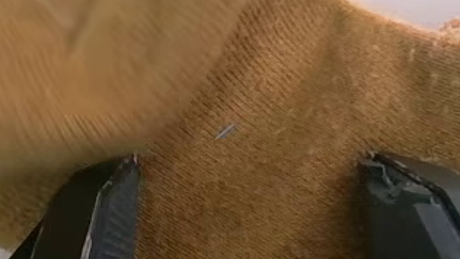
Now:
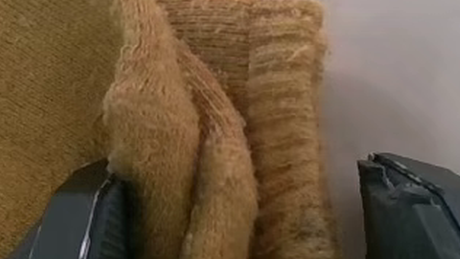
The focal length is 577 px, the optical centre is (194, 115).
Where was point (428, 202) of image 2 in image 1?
on the gripper
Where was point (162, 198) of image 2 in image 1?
moved
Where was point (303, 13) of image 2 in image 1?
moved
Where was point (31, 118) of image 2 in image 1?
hidden
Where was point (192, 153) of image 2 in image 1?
moved
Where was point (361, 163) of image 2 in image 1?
on the gripper
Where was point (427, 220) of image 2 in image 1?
on the gripper
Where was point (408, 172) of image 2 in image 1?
on the gripper
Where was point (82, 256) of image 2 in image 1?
on the gripper
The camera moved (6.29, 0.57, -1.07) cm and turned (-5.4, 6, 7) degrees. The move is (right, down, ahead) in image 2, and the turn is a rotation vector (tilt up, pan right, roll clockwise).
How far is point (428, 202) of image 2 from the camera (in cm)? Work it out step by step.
Same point in image 1: it moves with the camera, so can't triangulate
Depth: about 7.3 cm
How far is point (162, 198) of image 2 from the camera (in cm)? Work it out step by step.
Same point in image 1: it moved, so can't triangulate
Depth: about 8.1 cm
